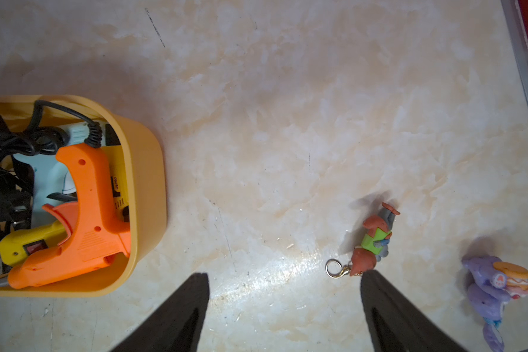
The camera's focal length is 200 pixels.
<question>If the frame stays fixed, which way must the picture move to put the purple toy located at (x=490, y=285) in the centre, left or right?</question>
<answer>left</answer>
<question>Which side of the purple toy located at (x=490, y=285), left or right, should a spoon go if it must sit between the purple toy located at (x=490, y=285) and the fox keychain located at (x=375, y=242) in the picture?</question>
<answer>left</answer>
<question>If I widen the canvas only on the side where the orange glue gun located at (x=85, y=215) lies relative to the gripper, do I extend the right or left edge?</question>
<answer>left</answer>
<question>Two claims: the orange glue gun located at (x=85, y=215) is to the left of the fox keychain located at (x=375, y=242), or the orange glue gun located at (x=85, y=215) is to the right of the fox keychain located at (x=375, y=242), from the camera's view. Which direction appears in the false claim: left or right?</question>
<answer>right</answer>
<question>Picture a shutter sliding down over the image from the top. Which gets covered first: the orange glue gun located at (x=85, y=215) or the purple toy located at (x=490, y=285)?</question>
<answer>the orange glue gun</answer>
